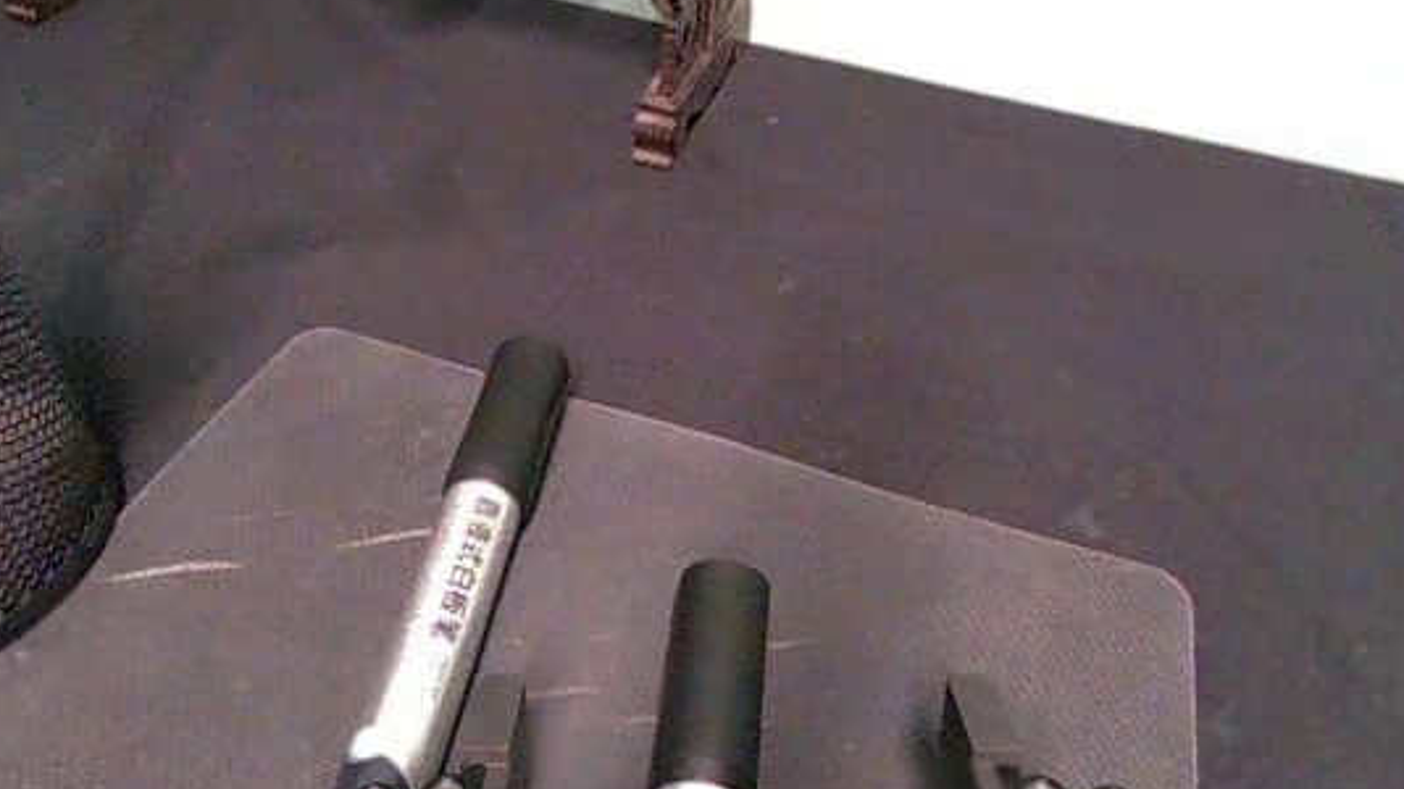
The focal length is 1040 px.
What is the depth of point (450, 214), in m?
0.318
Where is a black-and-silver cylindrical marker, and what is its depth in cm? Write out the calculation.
Location: (703, 787)
Opposite edges: (656, 740), (758, 749)
Size in pixels = √((758 − 656)² + (749 − 740)²) = 102 px
Real size ≈ 1.8 cm
Distance from the camera = focal length × real size / size in pixels = 1040 × 1.8 / 102 = 18.4 cm
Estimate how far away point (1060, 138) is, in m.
0.374
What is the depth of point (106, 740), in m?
0.190
